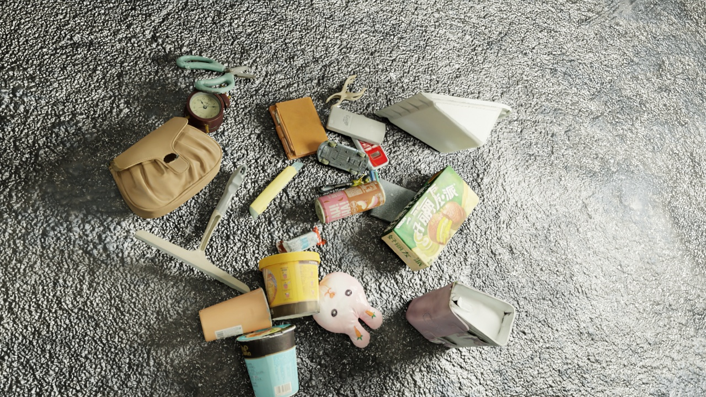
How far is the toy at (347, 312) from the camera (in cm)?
103.4
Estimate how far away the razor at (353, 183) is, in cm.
113.4
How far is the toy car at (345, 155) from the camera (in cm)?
113.3
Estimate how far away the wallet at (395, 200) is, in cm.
116.1
